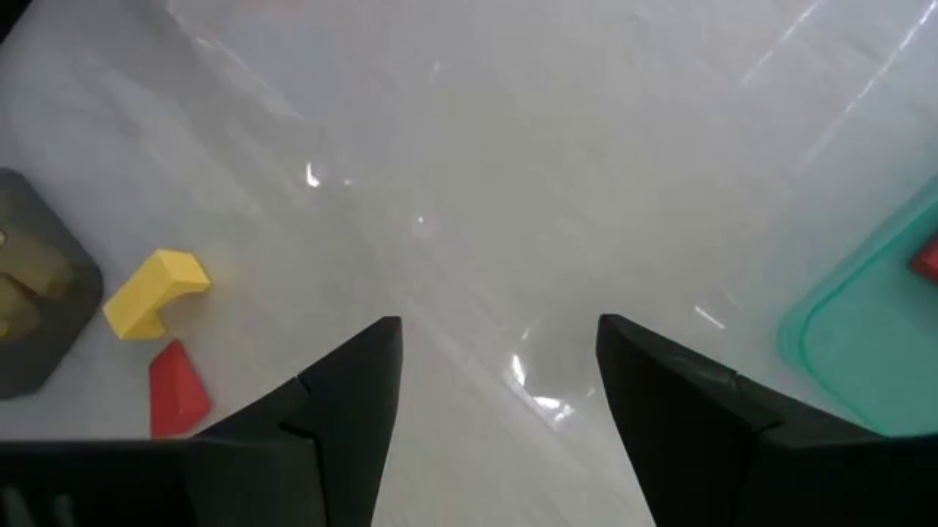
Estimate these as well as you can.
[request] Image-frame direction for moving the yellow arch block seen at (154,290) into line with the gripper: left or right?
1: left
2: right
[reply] 2
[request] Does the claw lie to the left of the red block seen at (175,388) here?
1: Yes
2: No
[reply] 2
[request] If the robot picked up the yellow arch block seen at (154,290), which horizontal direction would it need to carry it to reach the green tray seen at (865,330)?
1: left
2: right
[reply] 2
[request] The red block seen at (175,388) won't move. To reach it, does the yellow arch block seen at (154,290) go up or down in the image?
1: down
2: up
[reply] 1
